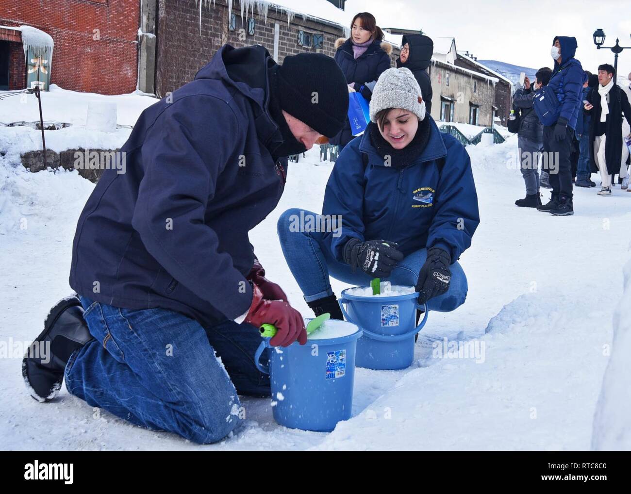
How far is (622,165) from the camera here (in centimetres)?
1057

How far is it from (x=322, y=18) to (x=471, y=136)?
6.23 meters

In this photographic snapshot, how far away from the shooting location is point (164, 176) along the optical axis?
1.71 meters

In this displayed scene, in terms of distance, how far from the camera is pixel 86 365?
7.32 feet

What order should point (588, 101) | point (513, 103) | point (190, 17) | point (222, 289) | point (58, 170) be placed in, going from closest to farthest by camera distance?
point (222, 289) → point (58, 170) → point (513, 103) → point (588, 101) → point (190, 17)

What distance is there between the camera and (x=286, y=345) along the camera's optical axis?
1945mm

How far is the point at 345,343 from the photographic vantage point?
6.93 feet

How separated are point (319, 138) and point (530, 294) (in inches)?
66.5

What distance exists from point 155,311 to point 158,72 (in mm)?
14043

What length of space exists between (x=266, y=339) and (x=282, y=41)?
16.4 meters

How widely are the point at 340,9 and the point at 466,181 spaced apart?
2026 cm

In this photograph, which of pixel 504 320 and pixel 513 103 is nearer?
pixel 504 320

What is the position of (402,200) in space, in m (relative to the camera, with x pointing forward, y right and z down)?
(2.95, 0.41, -0.22)

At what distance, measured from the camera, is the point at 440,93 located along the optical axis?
27016 mm

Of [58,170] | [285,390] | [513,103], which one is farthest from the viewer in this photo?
[513,103]

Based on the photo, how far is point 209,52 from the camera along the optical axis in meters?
15.8

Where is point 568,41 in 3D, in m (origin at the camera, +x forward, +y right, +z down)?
(6.64, 2.68, -2.17)

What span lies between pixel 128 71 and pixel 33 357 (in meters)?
13.6

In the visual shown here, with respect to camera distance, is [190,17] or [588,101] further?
[190,17]

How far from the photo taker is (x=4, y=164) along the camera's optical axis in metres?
5.99

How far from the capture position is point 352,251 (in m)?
2.75

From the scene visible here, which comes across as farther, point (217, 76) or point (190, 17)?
point (190, 17)

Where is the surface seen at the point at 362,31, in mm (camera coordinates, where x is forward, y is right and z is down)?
(5773, 436, -1982)
